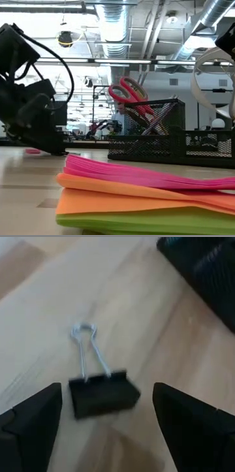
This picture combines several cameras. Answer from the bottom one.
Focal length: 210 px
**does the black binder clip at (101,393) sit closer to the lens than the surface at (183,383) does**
Yep.

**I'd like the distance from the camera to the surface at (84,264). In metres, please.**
Around 0.163 metres.

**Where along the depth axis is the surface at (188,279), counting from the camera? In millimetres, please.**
Around 181 millimetres.

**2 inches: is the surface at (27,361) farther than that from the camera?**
Yep.

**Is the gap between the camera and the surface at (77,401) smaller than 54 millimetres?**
Nope.

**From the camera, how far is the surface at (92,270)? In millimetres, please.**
Around 162 millimetres.

